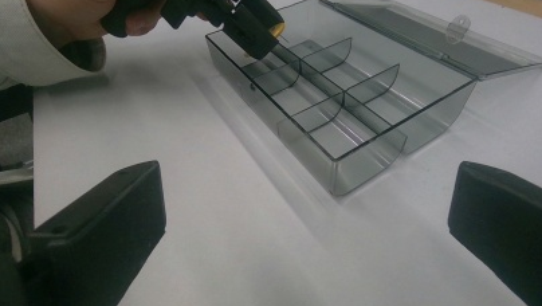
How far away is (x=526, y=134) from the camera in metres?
0.212

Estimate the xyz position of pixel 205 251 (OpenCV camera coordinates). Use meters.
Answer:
(-0.039, 0.059, 0.176)

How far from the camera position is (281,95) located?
263mm

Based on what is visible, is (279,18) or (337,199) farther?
(279,18)

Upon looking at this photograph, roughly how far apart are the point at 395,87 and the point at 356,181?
0.111 meters

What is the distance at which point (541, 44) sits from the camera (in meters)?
0.281

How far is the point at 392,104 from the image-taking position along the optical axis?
244 mm

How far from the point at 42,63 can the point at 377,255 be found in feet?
1.008

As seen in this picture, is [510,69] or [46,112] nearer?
[510,69]

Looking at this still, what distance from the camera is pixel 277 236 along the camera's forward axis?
0.178m

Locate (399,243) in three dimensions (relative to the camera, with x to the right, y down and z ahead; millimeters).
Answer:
(74, 53, 168)

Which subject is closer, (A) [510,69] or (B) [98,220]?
(B) [98,220]

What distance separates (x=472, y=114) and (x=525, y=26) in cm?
16.9

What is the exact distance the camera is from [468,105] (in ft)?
0.779

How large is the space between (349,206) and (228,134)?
4.40 inches

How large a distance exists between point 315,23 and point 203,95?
0.471 ft

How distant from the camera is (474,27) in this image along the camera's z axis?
31.4 cm

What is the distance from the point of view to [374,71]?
268 mm

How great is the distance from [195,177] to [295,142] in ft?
0.257

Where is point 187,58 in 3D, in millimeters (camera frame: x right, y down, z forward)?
(-94, -106, 327)

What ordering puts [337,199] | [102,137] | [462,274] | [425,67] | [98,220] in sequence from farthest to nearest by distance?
[102,137] → [425,67] → [337,199] → [462,274] → [98,220]

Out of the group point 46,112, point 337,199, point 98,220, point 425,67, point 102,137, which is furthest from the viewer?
point 46,112

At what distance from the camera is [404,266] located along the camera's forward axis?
6.28 inches
